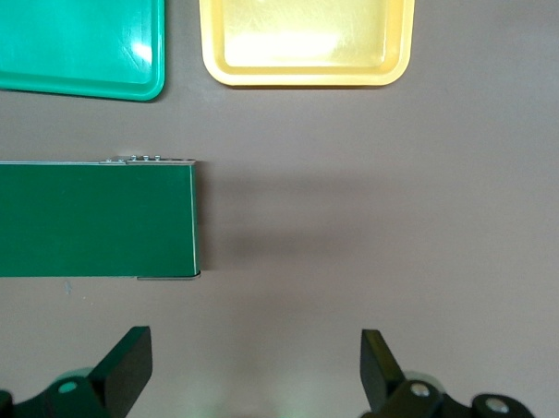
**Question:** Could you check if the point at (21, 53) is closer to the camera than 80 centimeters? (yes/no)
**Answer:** yes

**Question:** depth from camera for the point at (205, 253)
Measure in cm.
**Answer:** 54.3 centimeters

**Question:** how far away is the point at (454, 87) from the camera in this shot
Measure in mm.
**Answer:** 490 millimeters

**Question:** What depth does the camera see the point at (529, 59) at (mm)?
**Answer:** 484 millimeters

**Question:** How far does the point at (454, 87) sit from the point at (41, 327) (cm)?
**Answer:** 72.3 centimeters

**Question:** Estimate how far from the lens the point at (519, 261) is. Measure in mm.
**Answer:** 565 millimeters

